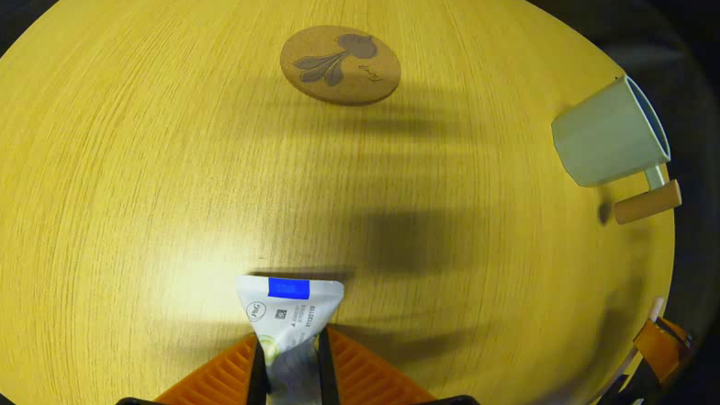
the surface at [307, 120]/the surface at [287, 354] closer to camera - the surface at [287, 354]
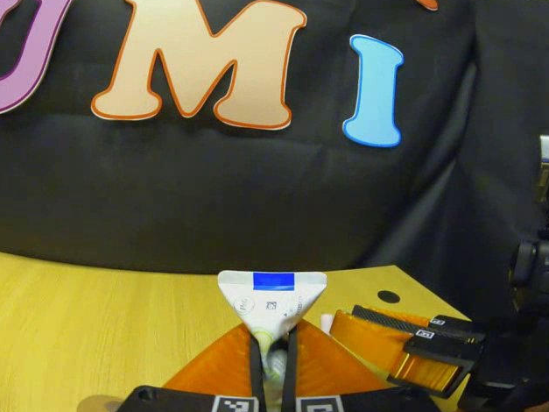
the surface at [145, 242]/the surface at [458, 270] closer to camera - the surface at [145, 242]
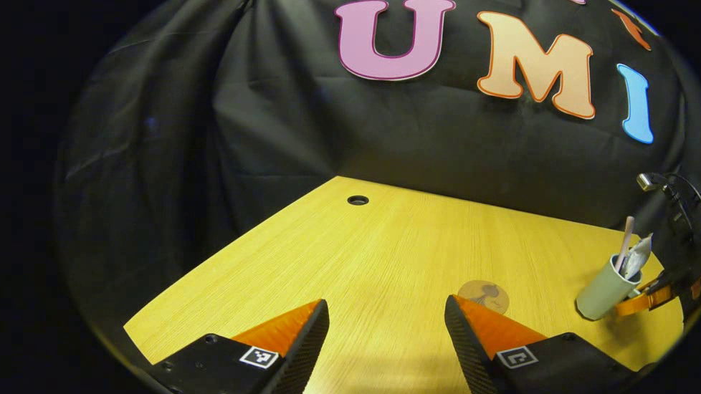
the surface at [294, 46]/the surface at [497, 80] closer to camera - the surface at [497, 80]
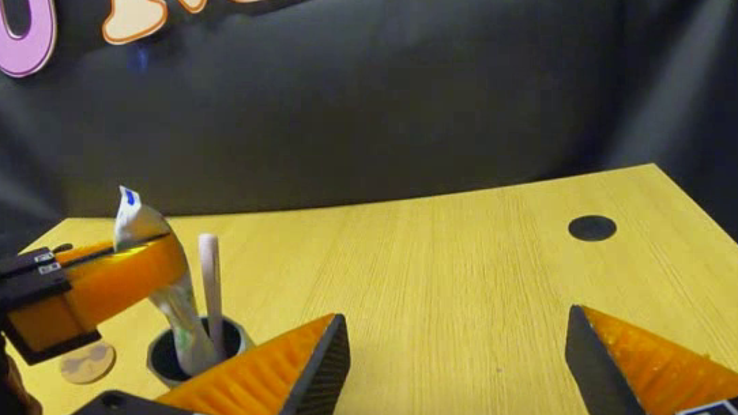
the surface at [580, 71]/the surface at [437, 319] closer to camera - the surface at [437, 319]
